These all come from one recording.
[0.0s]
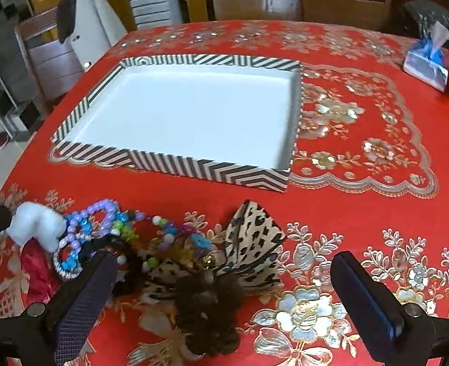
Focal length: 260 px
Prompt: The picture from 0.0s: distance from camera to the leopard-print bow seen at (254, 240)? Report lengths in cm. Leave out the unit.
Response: 21.7

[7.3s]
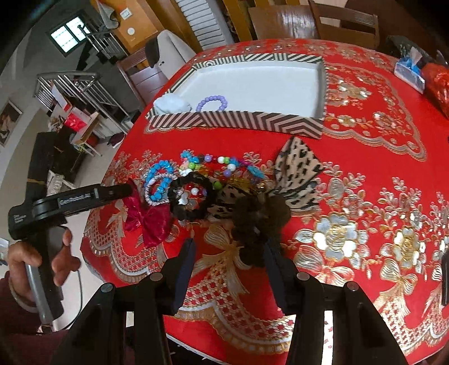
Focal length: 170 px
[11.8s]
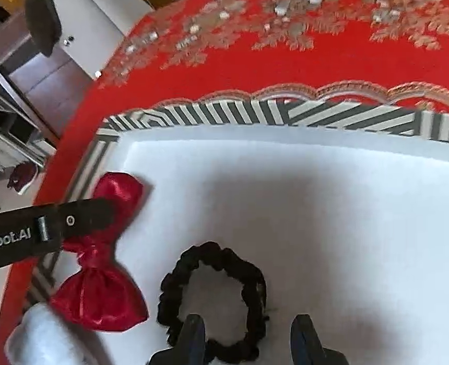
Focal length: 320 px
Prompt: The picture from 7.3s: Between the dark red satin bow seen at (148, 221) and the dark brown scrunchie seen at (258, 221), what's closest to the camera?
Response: dark brown scrunchie

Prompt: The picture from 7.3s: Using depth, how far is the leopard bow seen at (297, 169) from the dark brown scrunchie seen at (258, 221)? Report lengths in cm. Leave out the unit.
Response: 6.8

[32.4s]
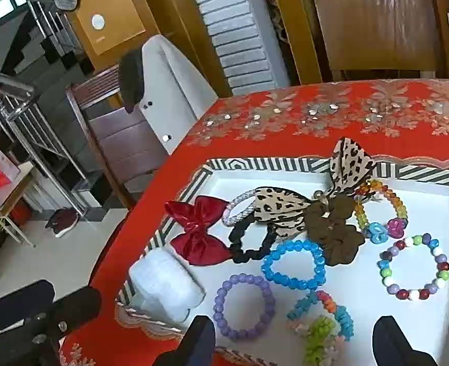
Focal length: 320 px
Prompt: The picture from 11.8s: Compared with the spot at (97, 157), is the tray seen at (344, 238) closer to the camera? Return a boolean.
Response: true

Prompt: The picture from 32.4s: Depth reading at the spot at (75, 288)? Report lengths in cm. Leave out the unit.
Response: 165.2

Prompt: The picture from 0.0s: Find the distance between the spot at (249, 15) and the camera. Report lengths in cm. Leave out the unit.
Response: 90.8

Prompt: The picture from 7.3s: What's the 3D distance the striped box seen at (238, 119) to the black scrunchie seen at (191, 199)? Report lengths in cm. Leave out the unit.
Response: 12.7

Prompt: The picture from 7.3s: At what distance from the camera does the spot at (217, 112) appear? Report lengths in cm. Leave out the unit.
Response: 22.2

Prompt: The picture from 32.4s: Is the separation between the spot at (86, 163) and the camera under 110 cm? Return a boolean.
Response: false

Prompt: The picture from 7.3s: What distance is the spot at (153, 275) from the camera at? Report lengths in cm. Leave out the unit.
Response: 7.6

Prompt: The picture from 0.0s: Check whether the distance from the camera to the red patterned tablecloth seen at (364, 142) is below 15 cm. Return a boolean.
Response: false

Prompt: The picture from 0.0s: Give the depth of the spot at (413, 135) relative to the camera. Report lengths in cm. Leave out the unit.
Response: 30.4

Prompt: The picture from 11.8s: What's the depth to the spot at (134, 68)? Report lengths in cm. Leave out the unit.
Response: 35.4

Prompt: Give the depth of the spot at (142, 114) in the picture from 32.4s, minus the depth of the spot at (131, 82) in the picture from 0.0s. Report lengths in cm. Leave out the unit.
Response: 52.7

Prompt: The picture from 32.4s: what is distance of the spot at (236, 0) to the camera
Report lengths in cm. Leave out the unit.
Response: 95.0

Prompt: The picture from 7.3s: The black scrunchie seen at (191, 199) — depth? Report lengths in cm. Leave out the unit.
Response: 22.1

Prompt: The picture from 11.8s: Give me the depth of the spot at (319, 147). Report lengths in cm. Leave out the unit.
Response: 18.1

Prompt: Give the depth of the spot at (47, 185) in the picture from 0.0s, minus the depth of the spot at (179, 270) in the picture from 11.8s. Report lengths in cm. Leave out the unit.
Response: 14.1

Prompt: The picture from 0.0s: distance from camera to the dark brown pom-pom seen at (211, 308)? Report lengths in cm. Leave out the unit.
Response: 18.2

